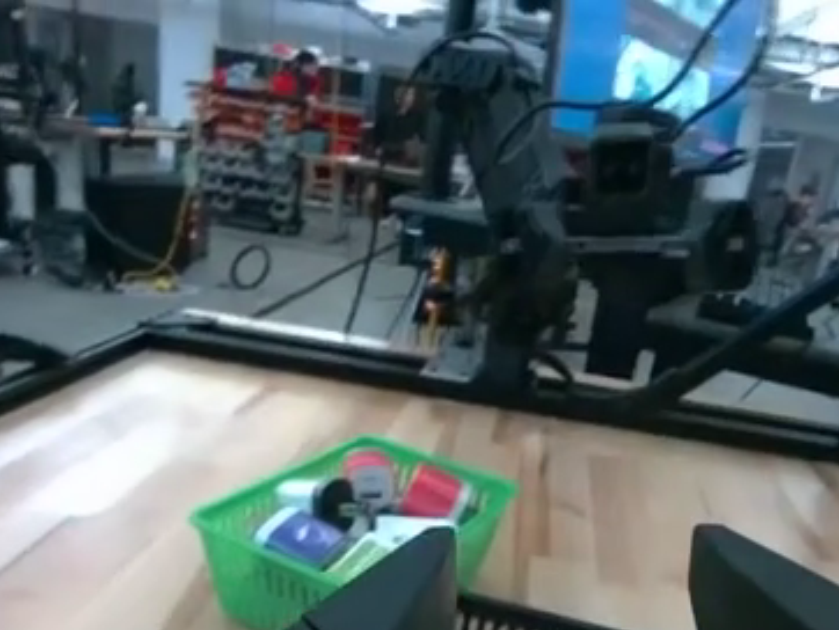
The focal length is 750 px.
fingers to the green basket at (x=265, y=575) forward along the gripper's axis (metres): 0.203
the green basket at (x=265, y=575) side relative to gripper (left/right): left
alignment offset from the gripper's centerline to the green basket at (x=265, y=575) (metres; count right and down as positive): (-0.125, 0.129)
